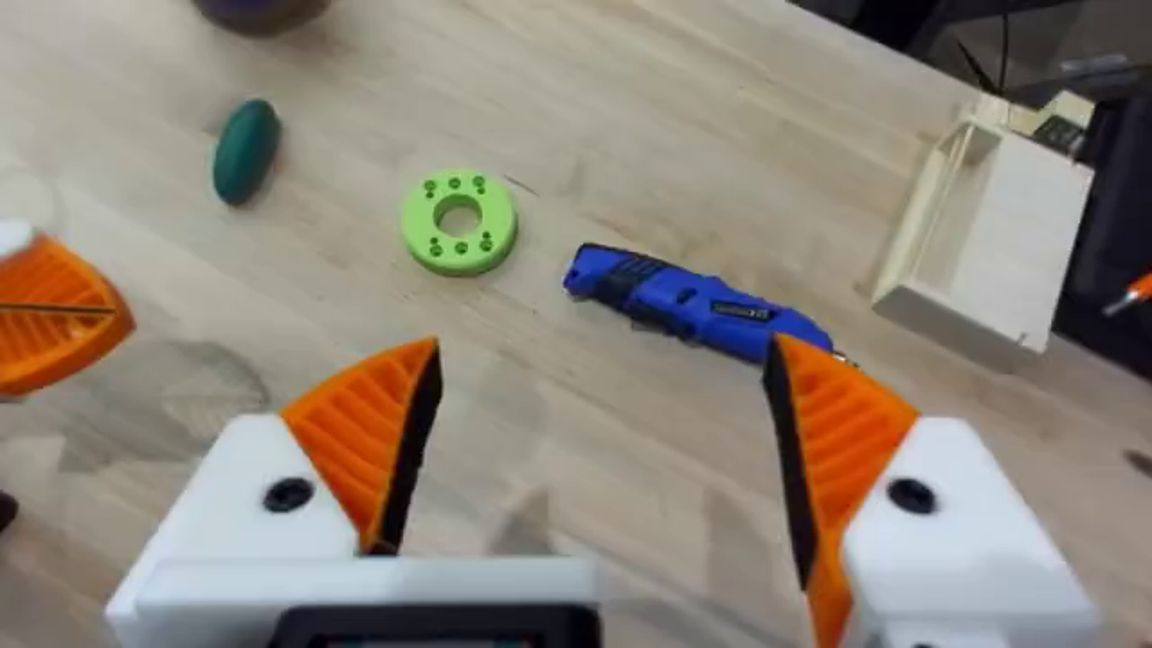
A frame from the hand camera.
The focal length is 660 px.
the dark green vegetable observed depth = 511 mm
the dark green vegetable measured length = 89 mm
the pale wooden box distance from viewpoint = 514 mm
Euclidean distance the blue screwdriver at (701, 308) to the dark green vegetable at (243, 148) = 372 mm
